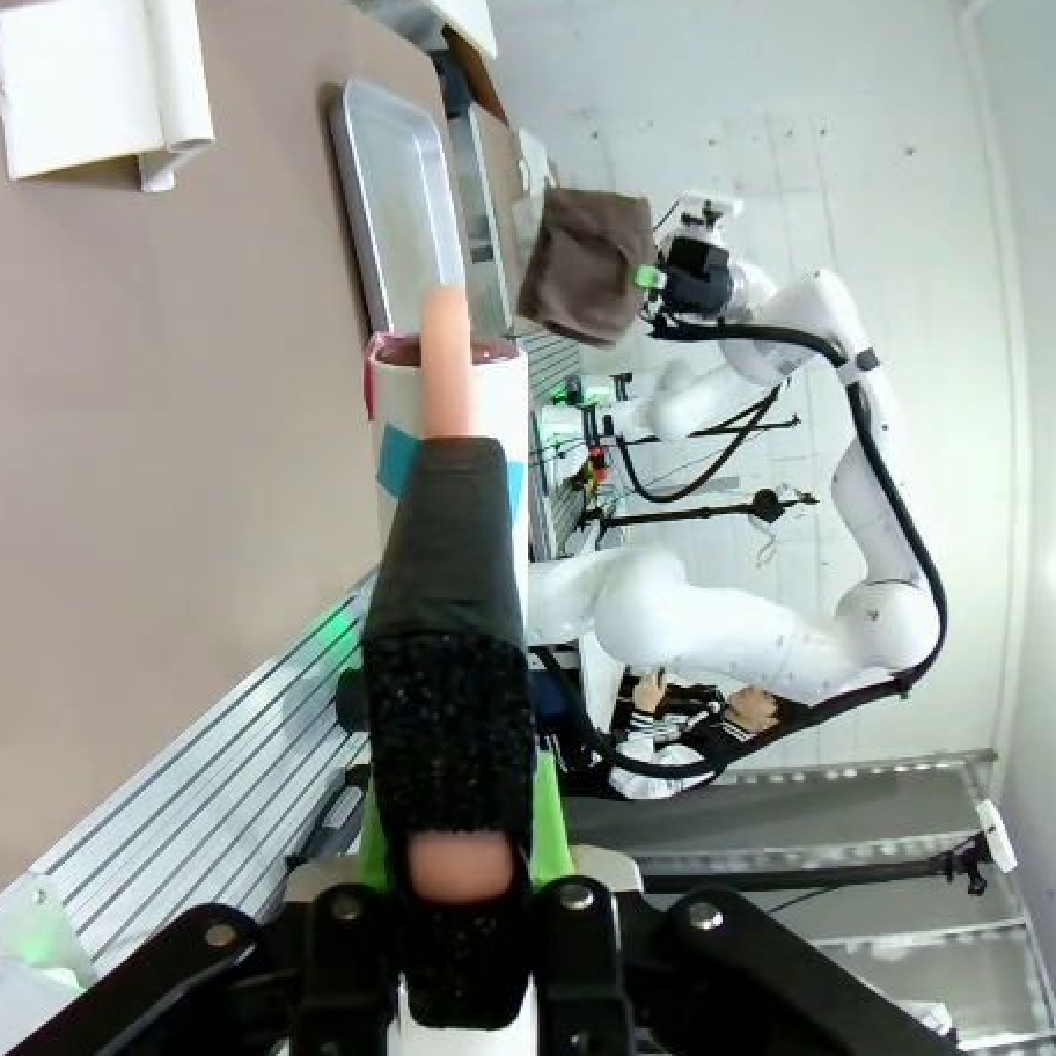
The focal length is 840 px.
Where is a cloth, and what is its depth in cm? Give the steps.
Position in the image: (589, 262)
Endpoints: (531, 250), (635, 276)
Size in pixels = sqrt((635 - 531)**2 + (276 - 250)**2) = 107 px
True size ~ 11.0 cm
Distance = focal length * true size / size in pixels = 840 * 11.0 / 107 = 86.4 cm
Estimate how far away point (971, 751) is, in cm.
351.8
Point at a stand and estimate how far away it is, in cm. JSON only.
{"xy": [91, 86], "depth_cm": 37.0}
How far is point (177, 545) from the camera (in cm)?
50.7
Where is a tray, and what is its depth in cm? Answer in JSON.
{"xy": [408, 188], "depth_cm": 91.9}
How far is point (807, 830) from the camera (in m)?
3.54
